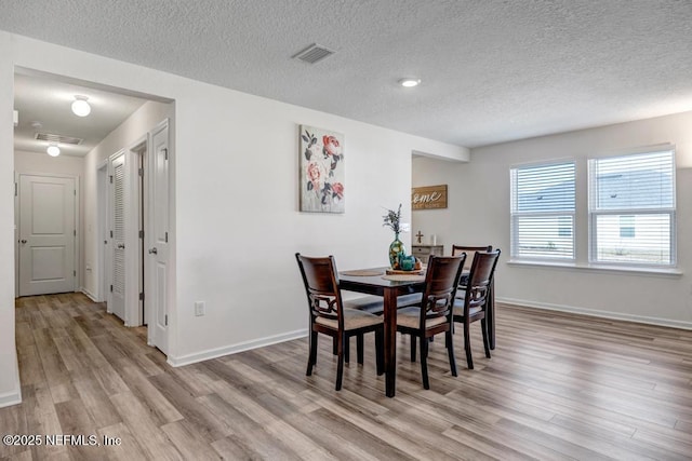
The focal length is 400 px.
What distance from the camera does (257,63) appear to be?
299 centimetres

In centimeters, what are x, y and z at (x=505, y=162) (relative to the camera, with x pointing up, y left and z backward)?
(99, -232, -577)

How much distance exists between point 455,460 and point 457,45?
249 centimetres

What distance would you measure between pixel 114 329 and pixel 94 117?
2374 mm

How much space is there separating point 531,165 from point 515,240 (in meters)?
1.08

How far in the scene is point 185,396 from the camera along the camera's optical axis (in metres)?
2.60

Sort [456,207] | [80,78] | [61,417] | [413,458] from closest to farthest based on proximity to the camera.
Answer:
[413,458]
[61,417]
[80,78]
[456,207]

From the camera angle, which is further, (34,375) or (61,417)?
(34,375)

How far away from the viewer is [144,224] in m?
4.41

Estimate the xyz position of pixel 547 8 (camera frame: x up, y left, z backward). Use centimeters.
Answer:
(125, -113, -222)

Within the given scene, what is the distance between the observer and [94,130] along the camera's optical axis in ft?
16.5

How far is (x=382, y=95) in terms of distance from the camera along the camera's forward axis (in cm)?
371

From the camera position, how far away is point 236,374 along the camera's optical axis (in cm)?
301

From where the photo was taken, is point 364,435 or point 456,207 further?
point 456,207

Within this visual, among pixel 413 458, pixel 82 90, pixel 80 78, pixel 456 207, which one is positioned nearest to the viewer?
pixel 413 458

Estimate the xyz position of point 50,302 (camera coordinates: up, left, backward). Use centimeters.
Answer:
(-107, 438, -588)

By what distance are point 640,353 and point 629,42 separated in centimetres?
257

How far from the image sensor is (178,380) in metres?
2.88

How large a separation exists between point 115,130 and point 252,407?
4.17 meters

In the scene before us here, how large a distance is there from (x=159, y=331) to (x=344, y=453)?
2.36 metres

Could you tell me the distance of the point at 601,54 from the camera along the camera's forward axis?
2809 millimetres

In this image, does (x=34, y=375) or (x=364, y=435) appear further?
(x=34, y=375)

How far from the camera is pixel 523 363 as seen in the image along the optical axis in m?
3.22
